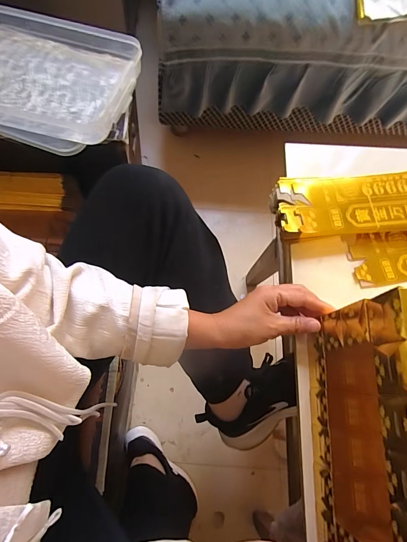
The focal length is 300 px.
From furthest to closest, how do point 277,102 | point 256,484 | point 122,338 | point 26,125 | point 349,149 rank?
point 277,102
point 256,484
point 349,149
point 26,125
point 122,338

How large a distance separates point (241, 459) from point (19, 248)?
0.82 metres

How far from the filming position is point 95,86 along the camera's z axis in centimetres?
54.1

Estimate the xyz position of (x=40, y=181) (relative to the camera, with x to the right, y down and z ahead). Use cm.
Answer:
(-32.2, -17.0, 57.7)

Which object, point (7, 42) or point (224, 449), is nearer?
point (7, 42)

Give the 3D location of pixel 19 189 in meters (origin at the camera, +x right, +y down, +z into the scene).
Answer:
(-0.357, -0.151, 0.564)

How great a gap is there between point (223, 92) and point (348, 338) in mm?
879

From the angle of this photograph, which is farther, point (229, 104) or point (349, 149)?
point (229, 104)

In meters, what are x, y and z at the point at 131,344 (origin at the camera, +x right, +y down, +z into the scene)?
(-0.087, 0.089, 0.343)

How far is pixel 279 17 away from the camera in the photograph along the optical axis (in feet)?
2.63

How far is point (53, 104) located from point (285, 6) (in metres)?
0.62

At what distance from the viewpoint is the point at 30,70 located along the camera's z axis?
53.8 centimetres

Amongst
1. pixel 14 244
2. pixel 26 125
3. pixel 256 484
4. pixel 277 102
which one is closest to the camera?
pixel 14 244

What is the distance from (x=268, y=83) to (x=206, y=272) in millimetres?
747

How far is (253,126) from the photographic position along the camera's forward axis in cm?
108.3

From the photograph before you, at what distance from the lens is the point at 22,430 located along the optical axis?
0.24 metres

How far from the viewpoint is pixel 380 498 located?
0.32 m

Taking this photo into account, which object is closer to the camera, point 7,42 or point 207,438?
point 7,42

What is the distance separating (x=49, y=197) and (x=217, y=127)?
2.355 ft

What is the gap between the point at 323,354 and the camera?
0.37m

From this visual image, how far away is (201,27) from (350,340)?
0.82m

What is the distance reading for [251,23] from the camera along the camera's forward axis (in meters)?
0.80

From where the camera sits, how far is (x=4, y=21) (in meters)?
0.56
